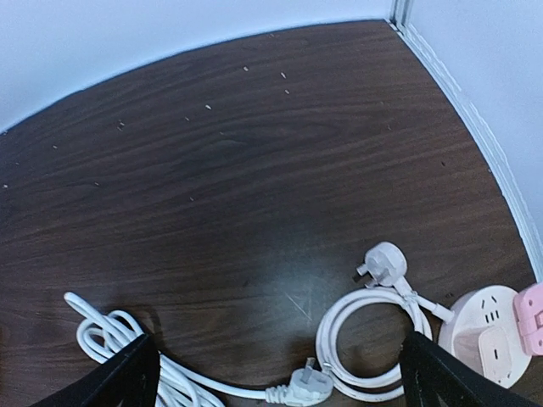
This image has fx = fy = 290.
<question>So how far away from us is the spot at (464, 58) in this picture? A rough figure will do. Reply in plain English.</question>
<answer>As far as I can tell, the spot at (464, 58) is 0.34 m from the camera.</answer>
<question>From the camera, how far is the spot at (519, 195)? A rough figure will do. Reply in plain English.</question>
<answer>The range from the camera to the spot at (519, 195) is 0.26 m.</answer>
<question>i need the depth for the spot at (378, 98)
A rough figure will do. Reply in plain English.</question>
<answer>The distance from the camera to the spot at (378, 98) comes out to 0.34 m.</answer>
